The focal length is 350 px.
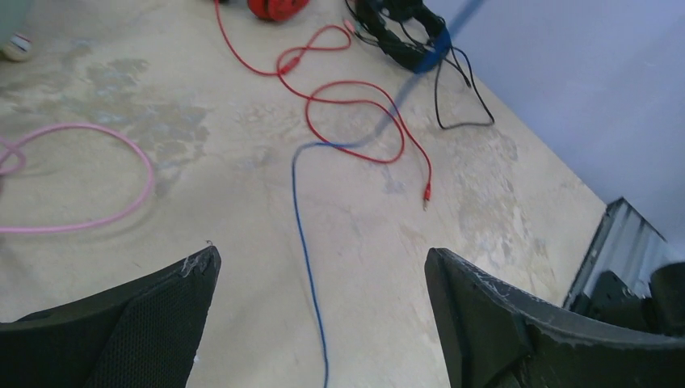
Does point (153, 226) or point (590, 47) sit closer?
point (153, 226)

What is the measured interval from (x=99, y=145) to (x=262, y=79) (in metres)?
0.20

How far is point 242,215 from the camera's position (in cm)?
32.8

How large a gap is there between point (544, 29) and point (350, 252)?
520 mm

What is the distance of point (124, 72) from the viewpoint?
35.7 cm

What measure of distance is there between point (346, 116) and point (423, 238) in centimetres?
18.3

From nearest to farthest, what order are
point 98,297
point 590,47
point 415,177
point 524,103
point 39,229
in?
1. point 98,297
2. point 39,229
3. point 415,177
4. point 590,47
5. point 524,103

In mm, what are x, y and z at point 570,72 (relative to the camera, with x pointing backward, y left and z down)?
(-577, -375, -210)

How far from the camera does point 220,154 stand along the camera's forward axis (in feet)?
1.15

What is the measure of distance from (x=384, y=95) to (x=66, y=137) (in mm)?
375

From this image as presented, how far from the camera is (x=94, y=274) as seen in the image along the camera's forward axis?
0.847 feet

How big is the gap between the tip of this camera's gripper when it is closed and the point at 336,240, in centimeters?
20.7

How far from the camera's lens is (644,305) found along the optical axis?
0.38m

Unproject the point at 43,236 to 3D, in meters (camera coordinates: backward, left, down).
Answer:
(-0.258, 0.229, 0.029)

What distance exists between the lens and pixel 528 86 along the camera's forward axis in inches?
24.72

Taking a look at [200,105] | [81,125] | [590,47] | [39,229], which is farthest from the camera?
[590,47]

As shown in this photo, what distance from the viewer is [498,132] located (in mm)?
578

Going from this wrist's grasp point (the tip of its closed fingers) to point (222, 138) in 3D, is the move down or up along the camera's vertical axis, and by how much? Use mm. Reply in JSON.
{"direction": "up", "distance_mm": 86}

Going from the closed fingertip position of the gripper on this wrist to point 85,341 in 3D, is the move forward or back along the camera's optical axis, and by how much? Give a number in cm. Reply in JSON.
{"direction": "back", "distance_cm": 7.6}

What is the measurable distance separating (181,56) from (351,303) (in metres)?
0.33

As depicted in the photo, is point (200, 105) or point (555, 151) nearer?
point (200, 105)

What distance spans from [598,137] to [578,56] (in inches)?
5.50

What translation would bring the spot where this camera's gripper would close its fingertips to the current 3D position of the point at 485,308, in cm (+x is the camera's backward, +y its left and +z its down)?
(5.0, -4.7, 0.7)

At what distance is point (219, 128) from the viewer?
0.37m

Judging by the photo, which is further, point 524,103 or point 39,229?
point 524,103

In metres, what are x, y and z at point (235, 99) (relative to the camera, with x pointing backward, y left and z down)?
(-0.396, 0.128, -0.112)

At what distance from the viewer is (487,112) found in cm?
59.3
